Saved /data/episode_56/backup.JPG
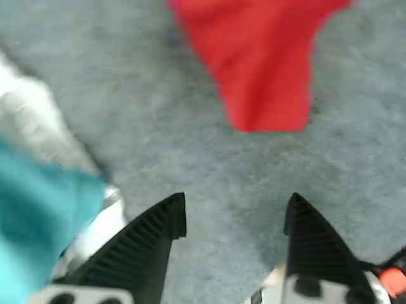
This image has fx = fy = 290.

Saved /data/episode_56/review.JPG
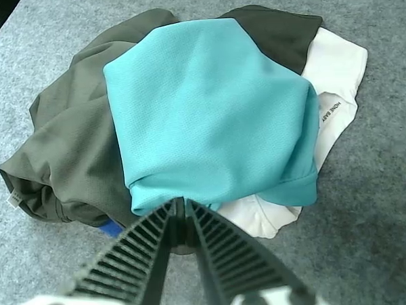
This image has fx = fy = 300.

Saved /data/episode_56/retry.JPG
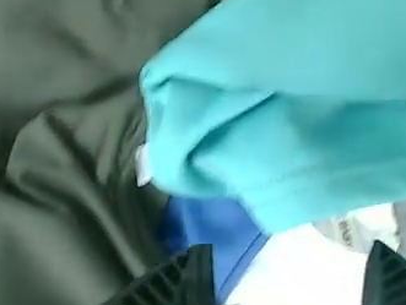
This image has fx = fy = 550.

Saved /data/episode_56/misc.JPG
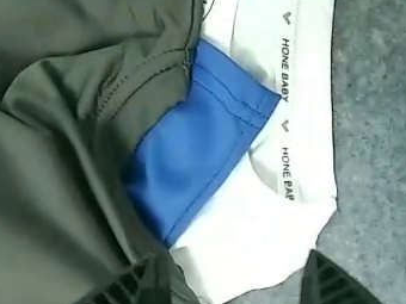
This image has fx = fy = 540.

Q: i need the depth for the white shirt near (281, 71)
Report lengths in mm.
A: 245 mm
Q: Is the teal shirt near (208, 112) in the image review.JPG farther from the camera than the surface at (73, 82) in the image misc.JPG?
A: no
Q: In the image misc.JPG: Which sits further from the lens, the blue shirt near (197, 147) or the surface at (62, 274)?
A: the blue shirt near (197, 147)
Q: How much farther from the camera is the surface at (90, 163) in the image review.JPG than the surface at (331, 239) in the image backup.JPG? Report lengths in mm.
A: 134 mm
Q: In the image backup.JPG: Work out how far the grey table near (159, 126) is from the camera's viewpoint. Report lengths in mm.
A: 231 mm
